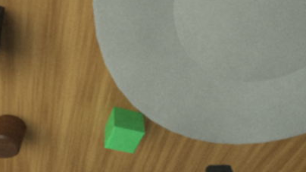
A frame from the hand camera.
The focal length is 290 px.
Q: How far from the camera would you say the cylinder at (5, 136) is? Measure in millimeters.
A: It's about 197 mm away.
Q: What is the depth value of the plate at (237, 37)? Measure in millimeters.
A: Maybe 192 mm.
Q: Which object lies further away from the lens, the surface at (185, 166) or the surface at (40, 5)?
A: The surface at (185, 166) is deeper.
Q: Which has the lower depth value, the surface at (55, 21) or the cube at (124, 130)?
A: The surface at (55, 21) is closest.
